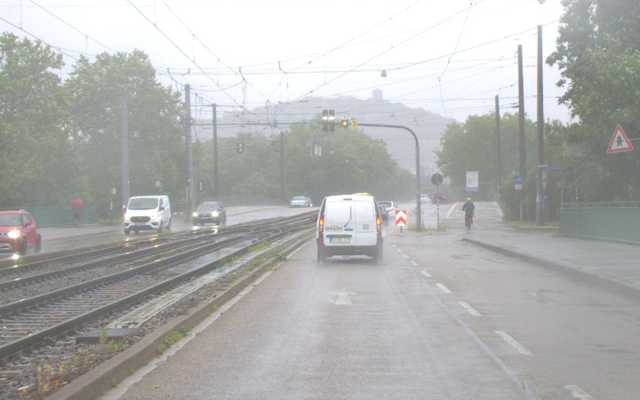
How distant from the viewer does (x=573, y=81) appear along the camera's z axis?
64.9 m

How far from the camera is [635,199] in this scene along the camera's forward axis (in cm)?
4948

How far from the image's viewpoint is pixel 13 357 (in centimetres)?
1613

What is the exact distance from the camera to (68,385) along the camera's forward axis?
1282cm

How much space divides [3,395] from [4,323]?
8.33 metres

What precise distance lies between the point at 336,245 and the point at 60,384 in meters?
29.3

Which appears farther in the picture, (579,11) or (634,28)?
(579,11)

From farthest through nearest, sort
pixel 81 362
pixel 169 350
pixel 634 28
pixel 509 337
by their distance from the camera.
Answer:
pixel 634 28 → pixel 509 337 → pixel 169 350 → pixel 81 362

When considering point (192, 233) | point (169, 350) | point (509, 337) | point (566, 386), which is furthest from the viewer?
point (192, 233)

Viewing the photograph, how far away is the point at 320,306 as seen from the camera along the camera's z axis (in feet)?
79.4

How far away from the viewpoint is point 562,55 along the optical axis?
64651 mm

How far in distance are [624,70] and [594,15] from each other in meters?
16.2

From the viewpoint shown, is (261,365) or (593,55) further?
(593,55)

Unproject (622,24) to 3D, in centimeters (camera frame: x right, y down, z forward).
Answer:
(1221, -705, 6542)

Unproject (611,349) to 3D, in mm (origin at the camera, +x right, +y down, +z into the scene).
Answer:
(3130, 1595, 17329)

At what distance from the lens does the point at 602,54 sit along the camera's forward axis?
187 ft

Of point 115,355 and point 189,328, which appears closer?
point 115,355

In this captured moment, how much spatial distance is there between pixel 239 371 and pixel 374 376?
1.25m

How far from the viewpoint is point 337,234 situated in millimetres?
41949

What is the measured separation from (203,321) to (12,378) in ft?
18.6

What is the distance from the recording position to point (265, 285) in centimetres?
2980

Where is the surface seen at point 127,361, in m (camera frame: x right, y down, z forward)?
(-1.70, 1.41, 14.32)

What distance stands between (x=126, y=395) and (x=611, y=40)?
51.8 m
